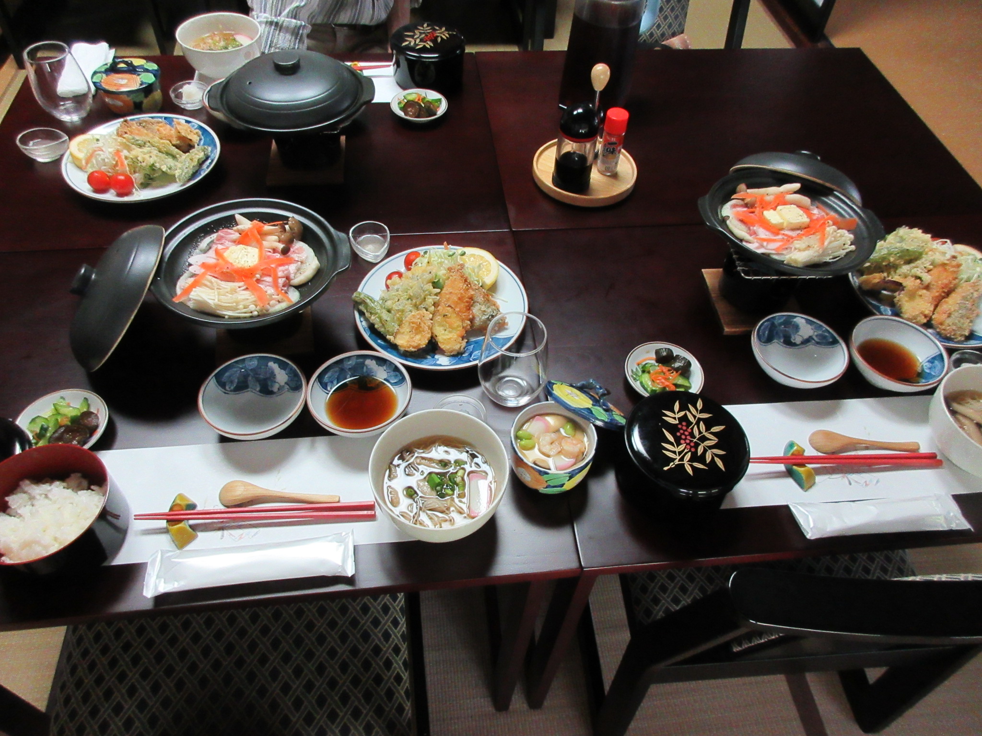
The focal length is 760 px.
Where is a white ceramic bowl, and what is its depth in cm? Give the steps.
Pixel: (430, 429)
Endpoints: (368, 469), (507, 459)
Size in the image = sqrt((507 - 368)**2 + (469 - 459)**2) = 139 px
True size ~ 13.0 cm
Distance = focal length * true size / size in the image = 760 * 13.0 / 139 = 71.1 cm
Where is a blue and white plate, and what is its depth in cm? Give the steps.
Pixel: (433, 356)
Endpoints: (355, 319), (527, 309)
Size in the image = sqrt((527 - 355)**2 + (319 - 309)**2) = 172 px
True size ~ 19.5 cm
Distance = focal length * true size / size in the image = 760 * 19.5 / 172 = 86.2 cm
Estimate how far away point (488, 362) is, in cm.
81.8
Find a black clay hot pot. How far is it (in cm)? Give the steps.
Pixel: (225, 217)
Endpoints: (158, 266), (346, 244)
Size in the image = sqrt((346 - 158)**2 + (266 - 244)**2) = 189 px
True size ~ 20.9 cm
Distance = focal length * true size / size in the image = 760 * 20.9 / 189 = 84.0 cm
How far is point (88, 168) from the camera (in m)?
1.009
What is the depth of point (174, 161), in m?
1.023
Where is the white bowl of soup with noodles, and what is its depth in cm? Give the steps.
Pixel: (439, 474)
Endpoints: (368, 475), (508, 474)
Size in the image = sqrt((508 - 368)**2 + (475 - 474)**2) = 140 px
True size ~ 13.2 cm
Distance = focal length * true size / size in the image = 760 * 13.2 / 140 = 71.7 cm
